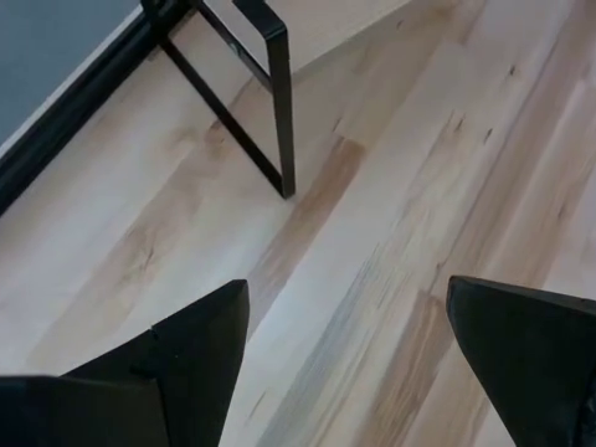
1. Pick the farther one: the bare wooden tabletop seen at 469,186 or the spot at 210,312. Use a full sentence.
Between the bare wooden tabletop seen at 469,186 and the spot at 210,312, the one lying at greater depth is the bare wooden tabletop seen at 469,186.
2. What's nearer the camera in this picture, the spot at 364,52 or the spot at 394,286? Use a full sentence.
Of the spot at 394,286 and the spot at 364,52, the one nearer the lens is the spot at 394,286.
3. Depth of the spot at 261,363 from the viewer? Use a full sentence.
Along the camera's viewing axis, the spot at 261,363 is 29.7 cm out.
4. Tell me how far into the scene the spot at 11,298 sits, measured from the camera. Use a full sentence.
From the viewpoint of this photo, the spot at 11,298 is 31.2 cm away.
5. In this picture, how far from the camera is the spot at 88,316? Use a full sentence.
Measured from the camera, the spot at 88,316 is 30.8 cm away.
